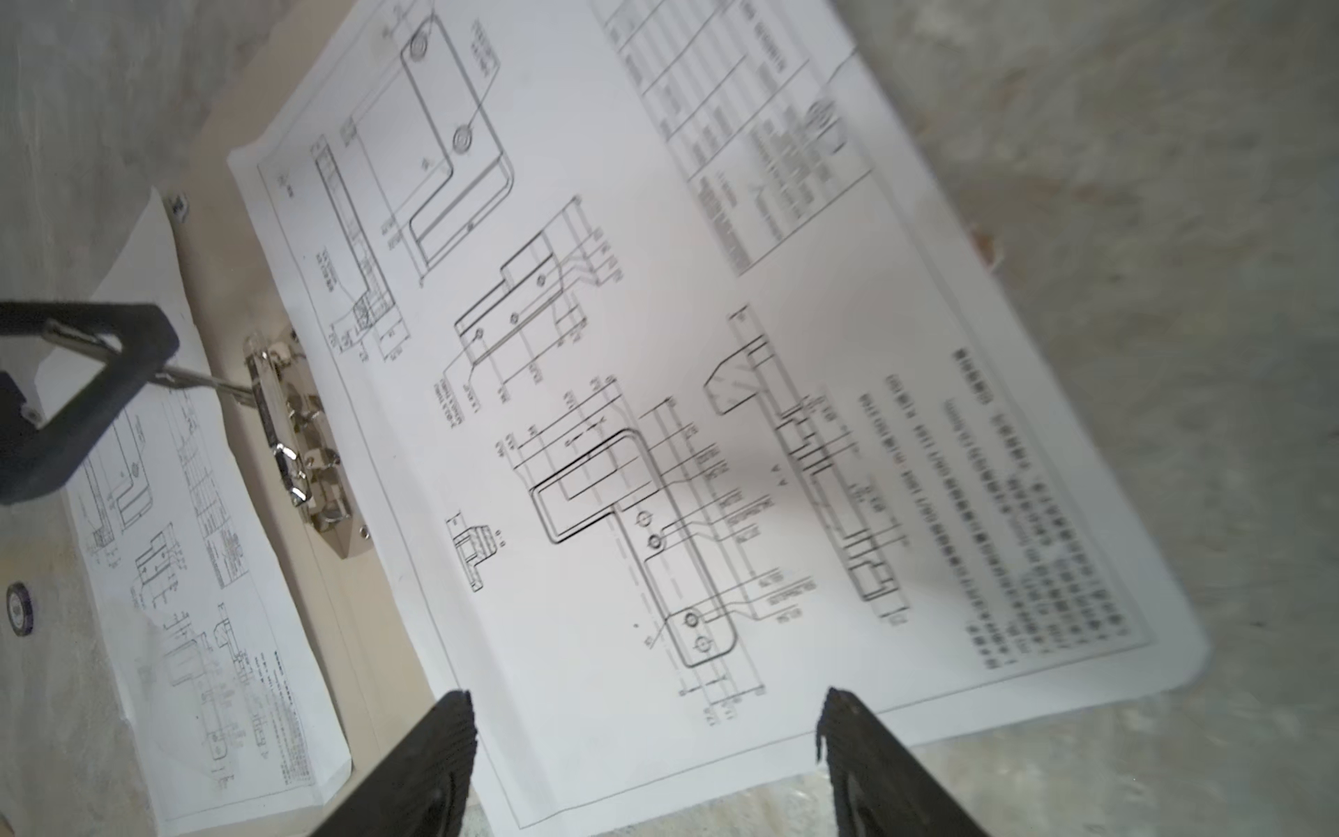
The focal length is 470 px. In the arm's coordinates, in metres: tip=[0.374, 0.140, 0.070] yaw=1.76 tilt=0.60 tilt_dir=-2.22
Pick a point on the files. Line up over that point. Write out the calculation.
Files: at (653, 364)
Where the gripper would land: (717, 612)
Offset right in the image ≈ -0.020 m
Offset up in the image ≈ 0.071 m
Image right, in the arm's axes = (cos(yaw), sin(yaw)) = (cos(1.76), sin(1.76)) = (-0.188, 0.982)
Image up, in the arm's axes = (-sin(yaw), cos(yaw)) = (-0.982, -0.188)
Move = offset right × image right + offset up × image up = -0.020 × (-0.188, 0.982) + 0.071 × (-0.982, -0.188) = (-0.066, -0.033) m
Goal = tip + move = (0.374, 0.140) + (-0.066, -0.033) = (0.308, 0.107) m
Distance to move = √((-0.066)² + (-0.033)²) = 0.074 m
Lined up before the move (within 0.02 m)? 0.074 ≥ 0.02, so no
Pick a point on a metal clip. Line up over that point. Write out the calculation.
Metal clip: at (298, 434)
Where the gripper would land: (717, 612)
Offset right in the image ≈ -0.198 m
Offset up in the image ≈ 0.050 m
Image right, in the arm's axes = (cos(yaw), sin(yaw)) = (cos(1.76), sin(1.76)) = (-0.188, 0.982)
Image up, in the arm's axes = (-sin(yaw), cos(yaw)) = (-0.982, -0.188)
Move = offset right × image right + offset up × image up = -0.198 × (-0.188, 0.982) + 0.050 × (-0.982, -0.188) = (-0.012, -0.204) m
Goal = tip + move = (0.374, 0.140) + (-0.012, -0.204) = (0.362, -0.064) m
Distance to move = √((-0.012)² + (-0.204)²) = 0.204 m
Lined up before the move (within 0.02 m)? 0.204 ≥ 0.02, so no
